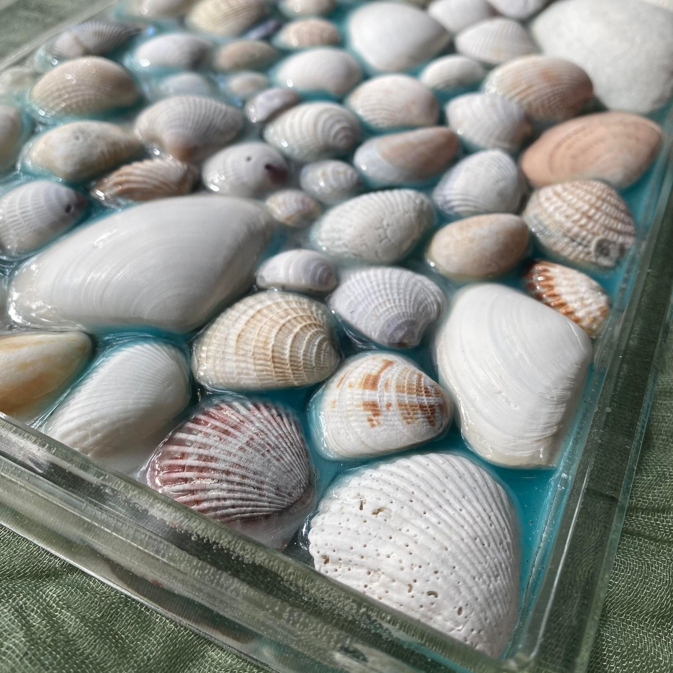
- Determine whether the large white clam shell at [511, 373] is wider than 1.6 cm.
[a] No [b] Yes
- [b]
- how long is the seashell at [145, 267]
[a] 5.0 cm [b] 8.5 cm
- [a]
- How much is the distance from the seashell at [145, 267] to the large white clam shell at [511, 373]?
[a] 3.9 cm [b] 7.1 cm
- [b]
